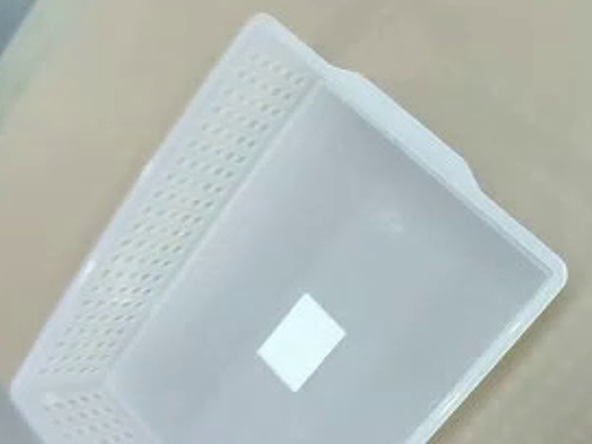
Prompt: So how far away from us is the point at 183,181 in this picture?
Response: Close to 452 mm.

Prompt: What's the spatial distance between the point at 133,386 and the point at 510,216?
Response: About 278 mm, straight-line.

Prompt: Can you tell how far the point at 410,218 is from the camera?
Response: 438 mm.

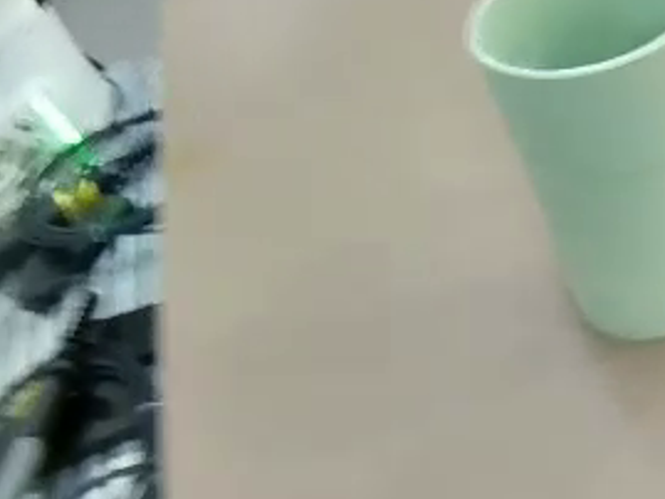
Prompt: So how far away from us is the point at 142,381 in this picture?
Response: Close to 709 mm.

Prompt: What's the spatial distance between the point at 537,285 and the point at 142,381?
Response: About 381 mm, straight-line.

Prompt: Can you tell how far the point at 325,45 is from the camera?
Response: 705 mm.

